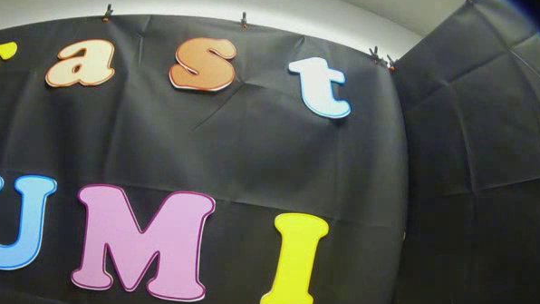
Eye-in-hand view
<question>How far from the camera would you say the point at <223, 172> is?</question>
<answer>61 centimetres</answer>
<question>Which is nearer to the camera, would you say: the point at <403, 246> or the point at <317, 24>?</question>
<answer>the point at <403, 246></answer>
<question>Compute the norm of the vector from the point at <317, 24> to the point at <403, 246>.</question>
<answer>86 centimetres</answer>
